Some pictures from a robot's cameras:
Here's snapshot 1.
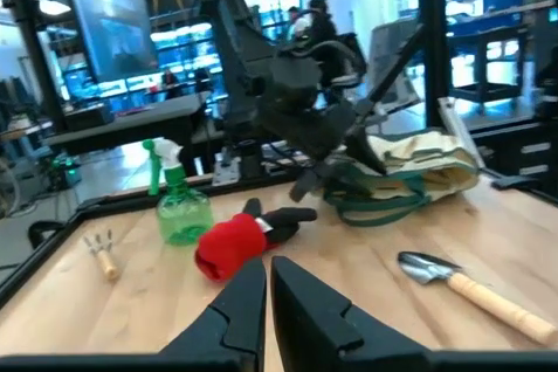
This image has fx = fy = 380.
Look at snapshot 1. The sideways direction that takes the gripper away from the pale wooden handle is left.
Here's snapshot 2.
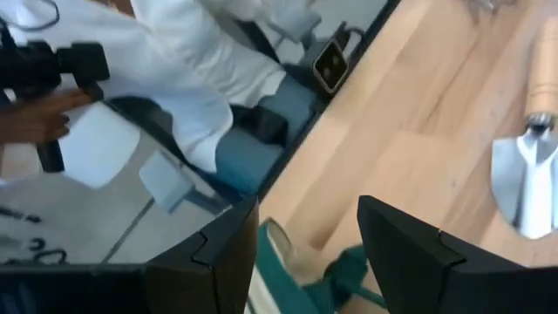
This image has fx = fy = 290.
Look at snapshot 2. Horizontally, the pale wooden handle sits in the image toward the right.
